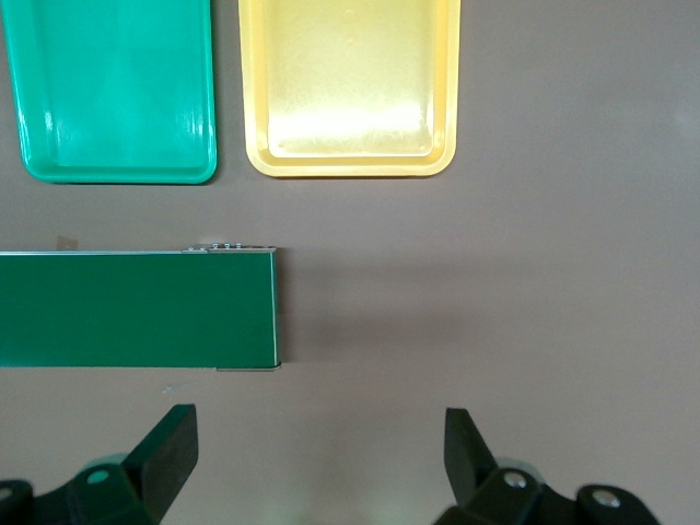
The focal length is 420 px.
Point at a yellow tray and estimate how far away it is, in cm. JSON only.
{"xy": [350, 78], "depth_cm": 54.3}
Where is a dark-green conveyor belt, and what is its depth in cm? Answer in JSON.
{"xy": [131, 312], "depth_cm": 53.1}
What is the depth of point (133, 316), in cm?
53.2
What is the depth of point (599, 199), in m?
0.57
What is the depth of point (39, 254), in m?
0.52
